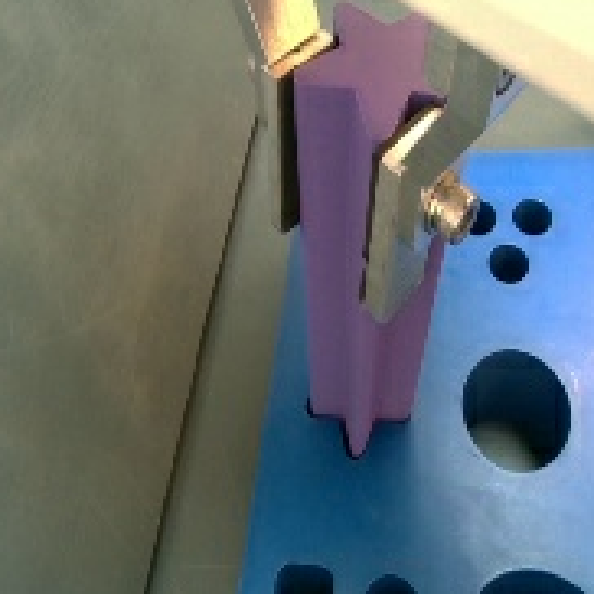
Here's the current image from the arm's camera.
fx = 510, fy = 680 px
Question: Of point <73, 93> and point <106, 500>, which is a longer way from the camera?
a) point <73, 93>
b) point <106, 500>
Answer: a)

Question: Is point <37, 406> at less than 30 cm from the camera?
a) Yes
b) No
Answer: a)

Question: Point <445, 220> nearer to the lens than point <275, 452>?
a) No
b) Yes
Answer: b)

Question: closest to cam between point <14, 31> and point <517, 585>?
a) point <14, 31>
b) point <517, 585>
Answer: b)

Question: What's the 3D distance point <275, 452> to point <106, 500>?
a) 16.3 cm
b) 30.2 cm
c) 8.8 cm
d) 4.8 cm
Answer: c)

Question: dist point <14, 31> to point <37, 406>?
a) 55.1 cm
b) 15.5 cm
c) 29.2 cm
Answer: b)

